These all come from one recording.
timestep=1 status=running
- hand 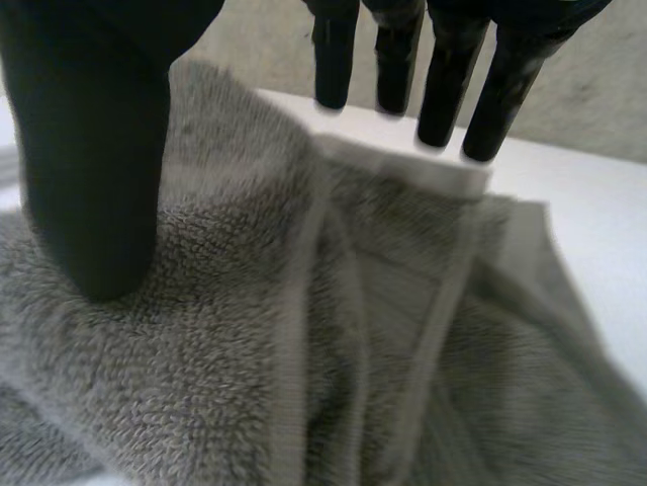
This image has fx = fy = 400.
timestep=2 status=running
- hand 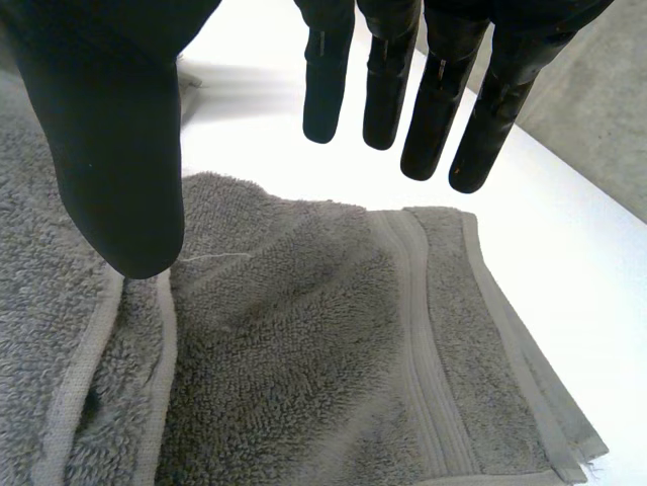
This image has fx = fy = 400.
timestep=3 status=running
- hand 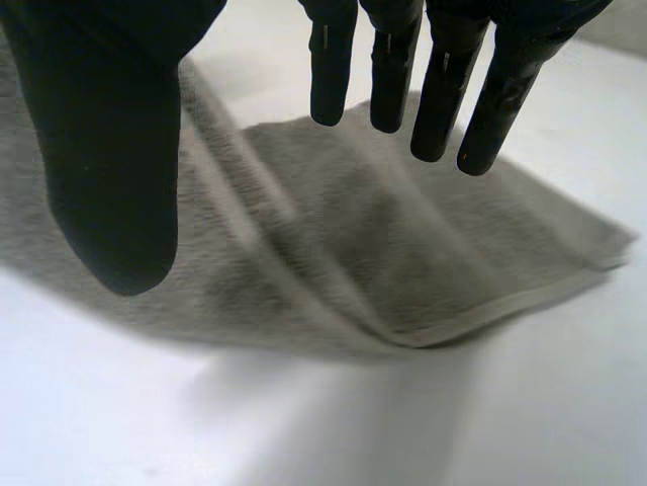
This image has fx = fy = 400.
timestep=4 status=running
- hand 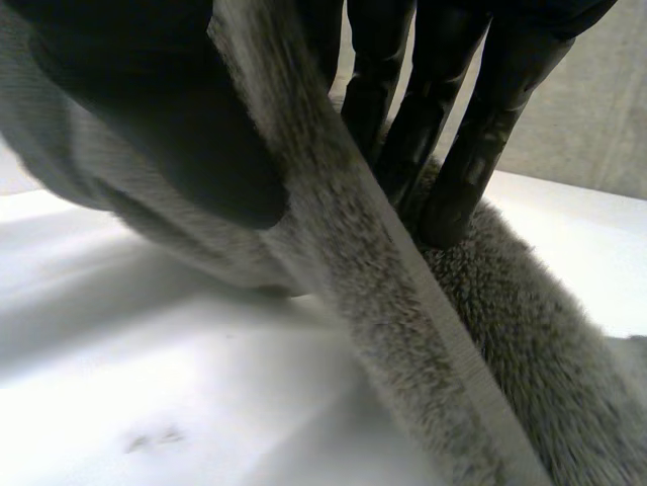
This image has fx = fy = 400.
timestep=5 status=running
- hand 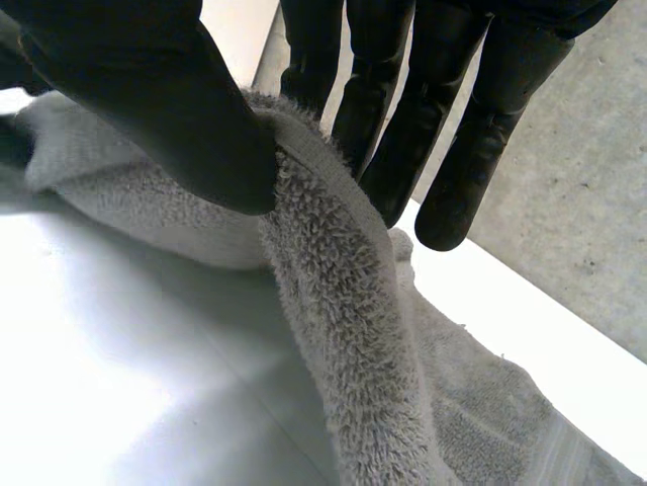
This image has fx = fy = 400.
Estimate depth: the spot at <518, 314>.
The z-distance from the camera to the spot at <518, 314> is 55 centimetres.
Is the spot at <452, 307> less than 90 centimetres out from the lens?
Yep.
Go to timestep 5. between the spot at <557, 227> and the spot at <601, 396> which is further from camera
Between the spot at <601, 396> and the spot at <557, 227>, the one that lies farther from the camera is the spot at <557, 227>.
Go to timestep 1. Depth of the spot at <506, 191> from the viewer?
Measured from the camera, the spot at <506, 191> is 43 centimetres away.
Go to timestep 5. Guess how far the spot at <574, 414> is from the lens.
The distance between the lens and the spot at <574, 414> is 42 centimetres.
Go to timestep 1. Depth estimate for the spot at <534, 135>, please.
From where the picture was taken, the spot at <534, 135> is about 55 centimetres away.
